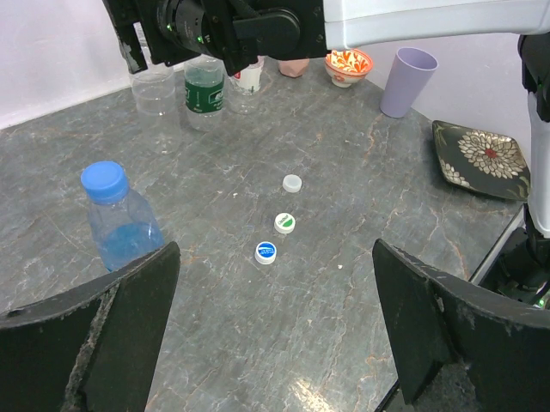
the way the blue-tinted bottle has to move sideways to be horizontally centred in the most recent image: right.
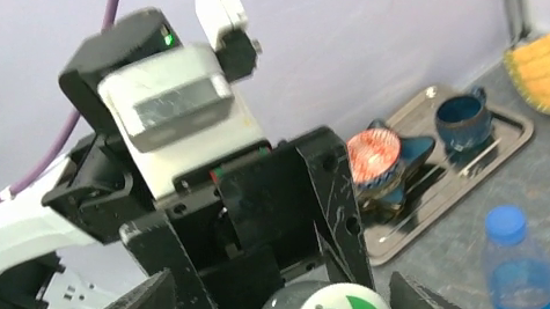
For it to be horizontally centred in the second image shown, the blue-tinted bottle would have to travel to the left.
